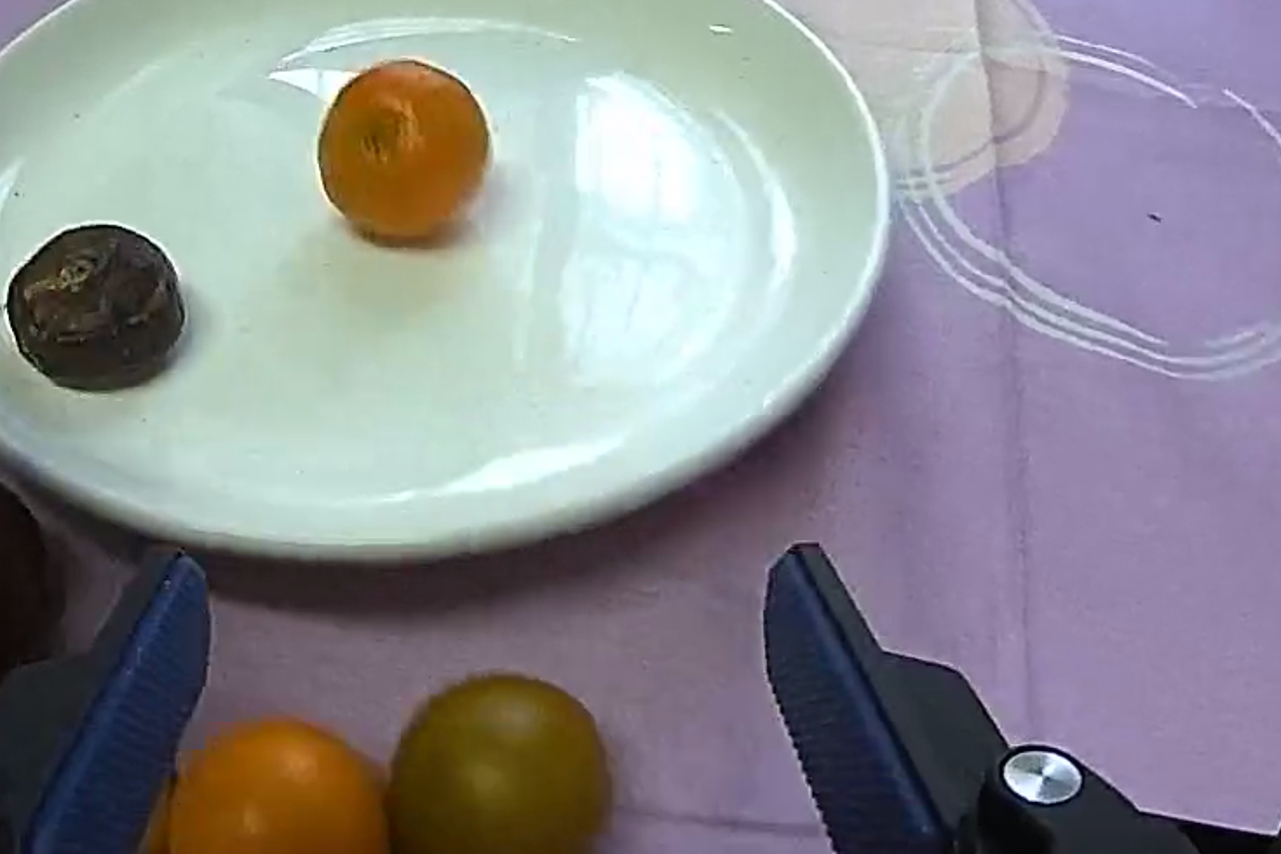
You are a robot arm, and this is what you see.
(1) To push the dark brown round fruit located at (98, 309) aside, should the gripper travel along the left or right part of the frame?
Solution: Left
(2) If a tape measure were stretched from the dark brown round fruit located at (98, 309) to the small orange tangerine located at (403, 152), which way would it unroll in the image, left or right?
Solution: Right
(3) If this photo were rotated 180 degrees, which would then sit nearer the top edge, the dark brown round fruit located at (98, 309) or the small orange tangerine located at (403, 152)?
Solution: The dark brown round fruit
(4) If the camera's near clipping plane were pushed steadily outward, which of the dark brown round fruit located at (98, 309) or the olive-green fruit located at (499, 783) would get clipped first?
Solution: The olive-green fruit
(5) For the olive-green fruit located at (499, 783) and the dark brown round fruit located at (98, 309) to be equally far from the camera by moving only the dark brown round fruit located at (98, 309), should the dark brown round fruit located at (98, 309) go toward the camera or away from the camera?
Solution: Toward the camera
